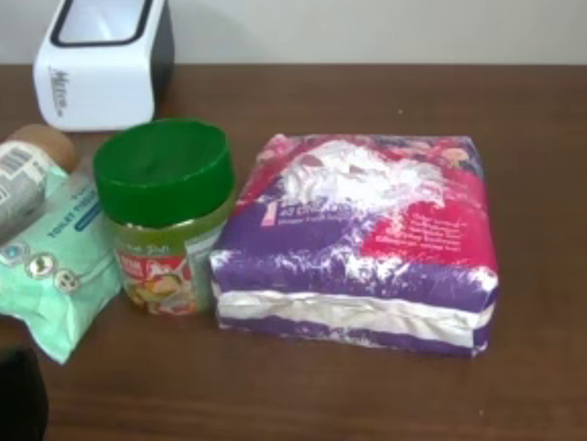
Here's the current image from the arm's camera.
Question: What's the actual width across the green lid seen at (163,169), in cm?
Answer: Approx. 6.1 centimeters.

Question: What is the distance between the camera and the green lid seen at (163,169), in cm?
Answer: Approx. 31.0 centimeters.

